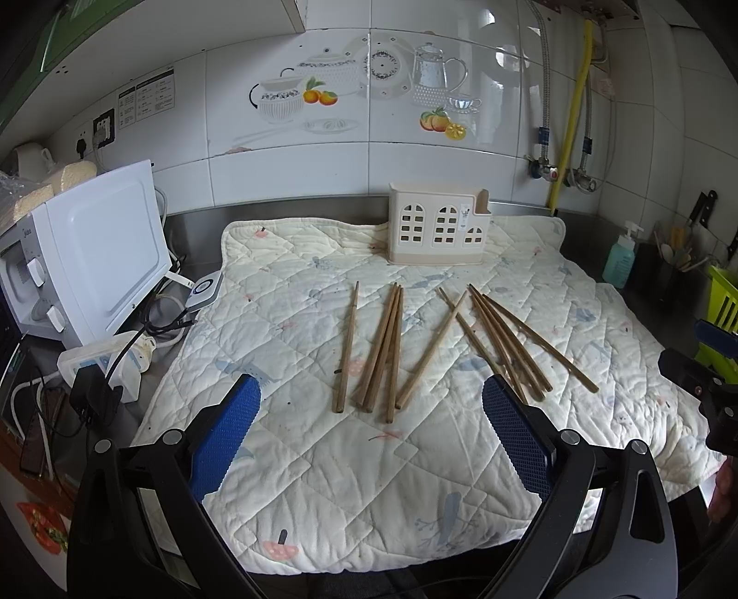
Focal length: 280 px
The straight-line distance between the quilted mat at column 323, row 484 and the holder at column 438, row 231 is 43.3 cm.
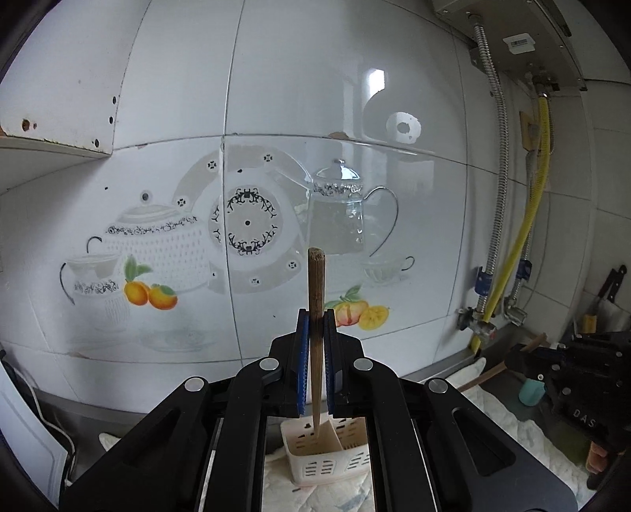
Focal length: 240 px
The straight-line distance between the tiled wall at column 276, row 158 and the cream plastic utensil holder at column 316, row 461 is 34.5 cm.
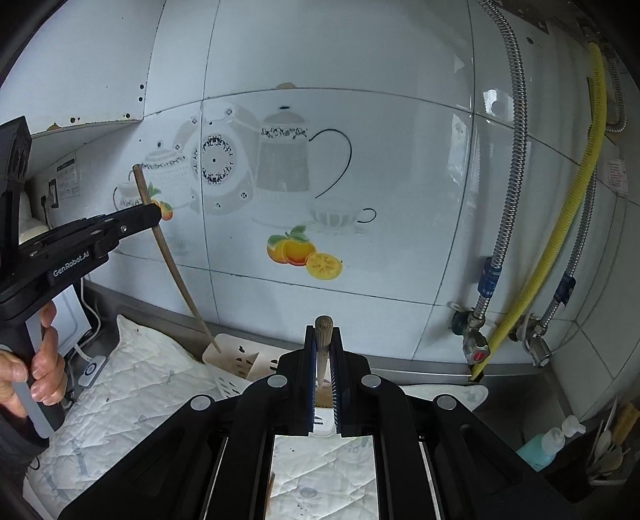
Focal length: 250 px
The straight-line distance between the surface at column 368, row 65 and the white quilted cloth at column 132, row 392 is 64.0 cm.
